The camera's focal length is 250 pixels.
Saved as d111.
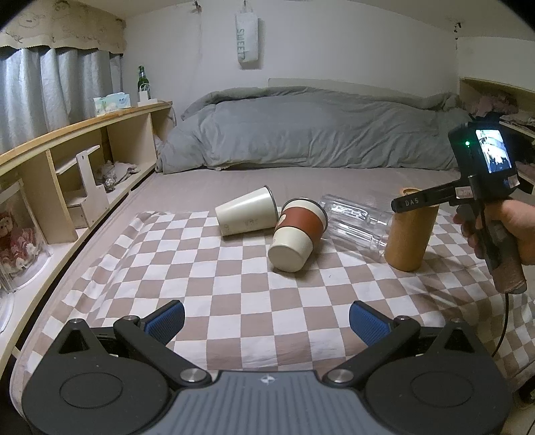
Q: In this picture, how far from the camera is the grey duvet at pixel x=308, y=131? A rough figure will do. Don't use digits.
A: one hundred three centimetres
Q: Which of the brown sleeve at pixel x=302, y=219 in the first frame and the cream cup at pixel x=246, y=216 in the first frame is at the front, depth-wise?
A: the brown sleeve
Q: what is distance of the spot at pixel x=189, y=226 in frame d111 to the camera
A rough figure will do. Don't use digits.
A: fifty centimetres
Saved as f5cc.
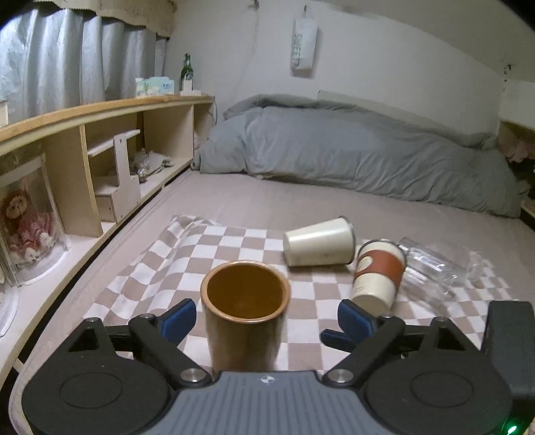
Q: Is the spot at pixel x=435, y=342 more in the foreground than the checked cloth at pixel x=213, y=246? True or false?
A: true
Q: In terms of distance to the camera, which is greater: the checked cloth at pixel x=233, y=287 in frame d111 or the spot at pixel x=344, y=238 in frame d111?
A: the spot at pixel x=344, y=238 in frame d111
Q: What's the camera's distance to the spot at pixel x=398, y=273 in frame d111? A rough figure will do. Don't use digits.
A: thirty-six centimetres
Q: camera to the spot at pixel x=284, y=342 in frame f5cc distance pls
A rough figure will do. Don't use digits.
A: twenty-nine centimetres
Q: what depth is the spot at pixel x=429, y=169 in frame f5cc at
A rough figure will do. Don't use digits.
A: one hundred one centimetres
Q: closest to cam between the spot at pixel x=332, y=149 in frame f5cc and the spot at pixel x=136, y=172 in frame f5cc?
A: the spot at pixel x=136, y=172 in frame f5cc
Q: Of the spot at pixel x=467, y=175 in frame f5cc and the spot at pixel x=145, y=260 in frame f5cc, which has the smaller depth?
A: the spot at pixel x=145, y=260 in frame f5cc
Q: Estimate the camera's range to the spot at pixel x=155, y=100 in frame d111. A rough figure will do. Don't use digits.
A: one hundred five centimetres
